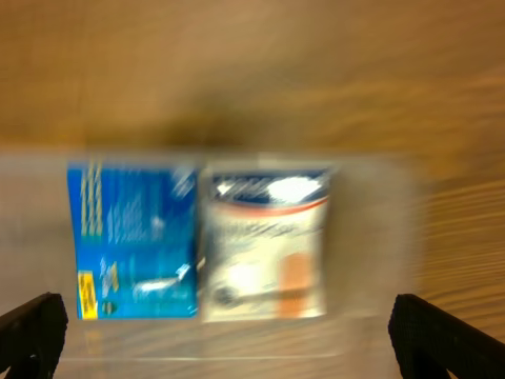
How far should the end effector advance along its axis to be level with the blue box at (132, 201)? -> 123 mm
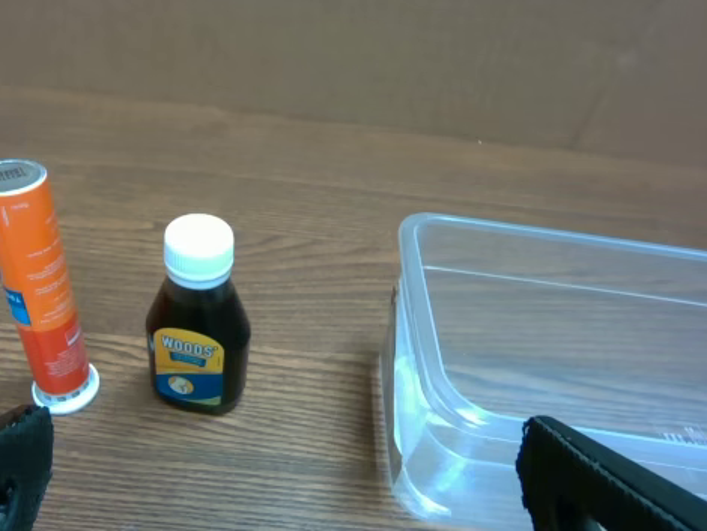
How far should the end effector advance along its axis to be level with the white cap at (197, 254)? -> 111 mm
